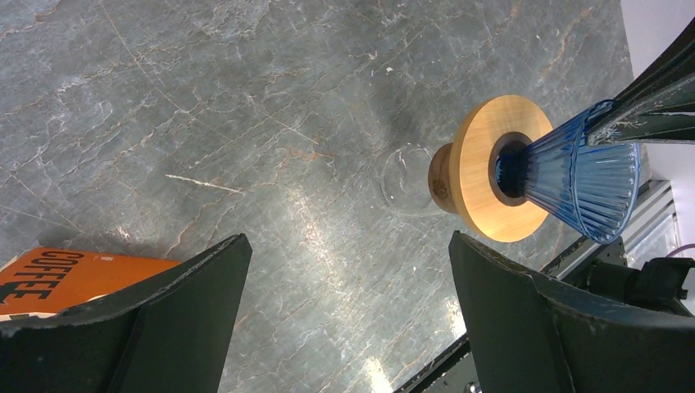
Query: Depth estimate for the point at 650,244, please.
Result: 26.6 in
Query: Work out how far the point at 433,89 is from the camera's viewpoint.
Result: 16.9 in
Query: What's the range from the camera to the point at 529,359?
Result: 3.3 in
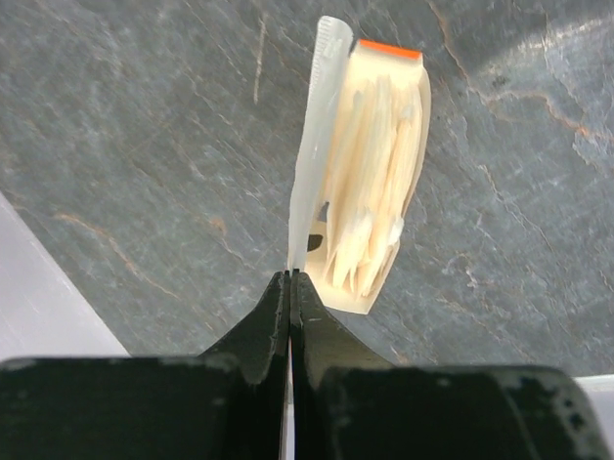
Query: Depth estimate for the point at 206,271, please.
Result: 18.3 in
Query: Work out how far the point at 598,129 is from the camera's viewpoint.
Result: 11.3 in
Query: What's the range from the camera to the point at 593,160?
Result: 11.7 in
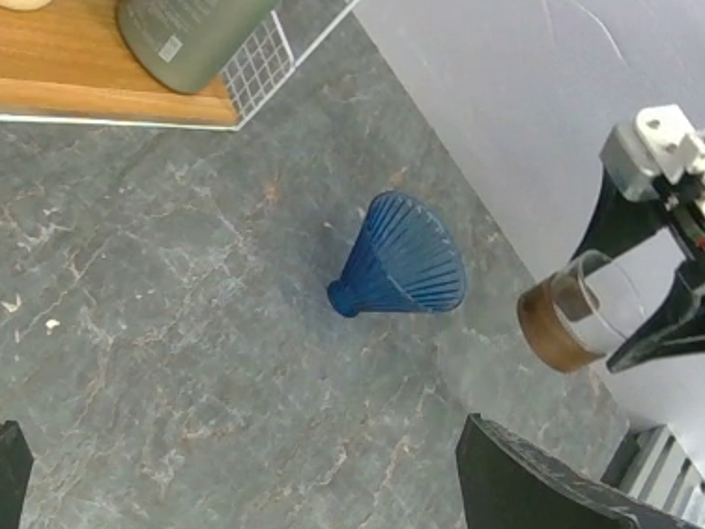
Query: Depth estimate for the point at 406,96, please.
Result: 32.9 in
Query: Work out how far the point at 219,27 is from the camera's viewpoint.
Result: 21.2 in
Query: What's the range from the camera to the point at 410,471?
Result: 23.0 in
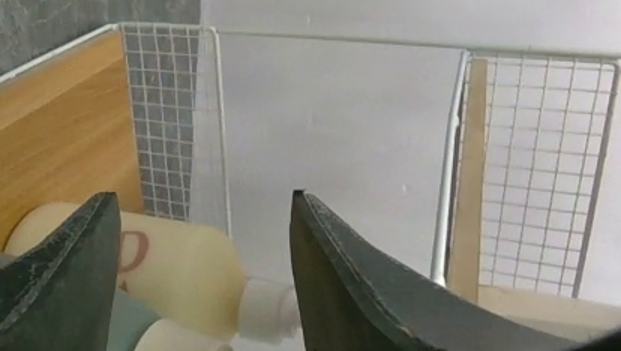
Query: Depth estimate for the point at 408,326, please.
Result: 3.1 in
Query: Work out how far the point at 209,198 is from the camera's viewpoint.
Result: 24.3 in
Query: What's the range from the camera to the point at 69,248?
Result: 4.1 in
